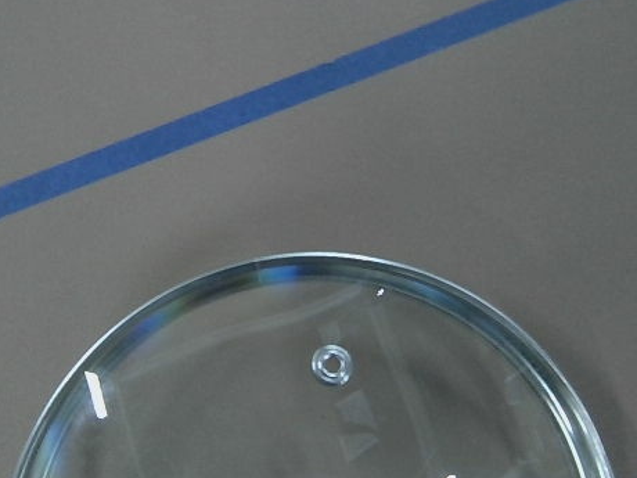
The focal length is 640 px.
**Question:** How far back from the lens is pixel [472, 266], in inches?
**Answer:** 8.6 inches

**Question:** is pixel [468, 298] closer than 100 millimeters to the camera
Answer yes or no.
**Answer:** no

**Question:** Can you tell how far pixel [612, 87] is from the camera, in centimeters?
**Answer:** 22.5 centimeters

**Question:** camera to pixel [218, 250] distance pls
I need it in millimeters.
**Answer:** 214 millimeters

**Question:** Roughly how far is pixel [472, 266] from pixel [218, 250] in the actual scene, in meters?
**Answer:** 0.085 meters

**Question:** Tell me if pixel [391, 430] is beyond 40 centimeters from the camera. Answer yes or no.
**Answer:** no

